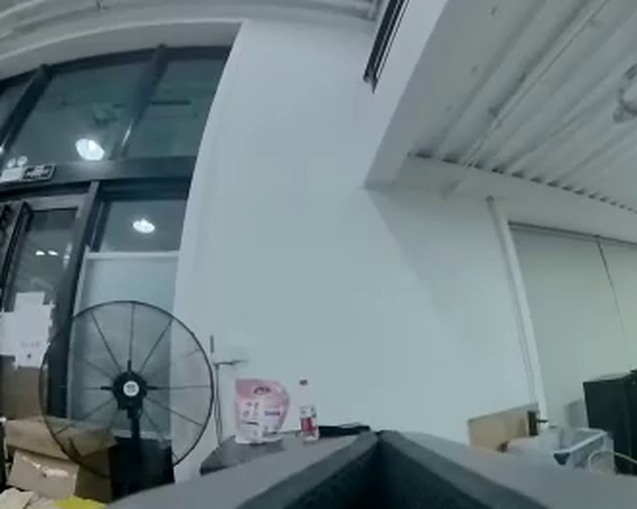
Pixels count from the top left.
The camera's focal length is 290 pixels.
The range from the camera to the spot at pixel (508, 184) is 2.2 metres.
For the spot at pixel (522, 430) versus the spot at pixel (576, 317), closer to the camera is the spot at pixel (522, 430).
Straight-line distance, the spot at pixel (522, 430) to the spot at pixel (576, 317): 1.4 metres.
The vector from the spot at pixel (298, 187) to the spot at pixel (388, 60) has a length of 1.0 metres.
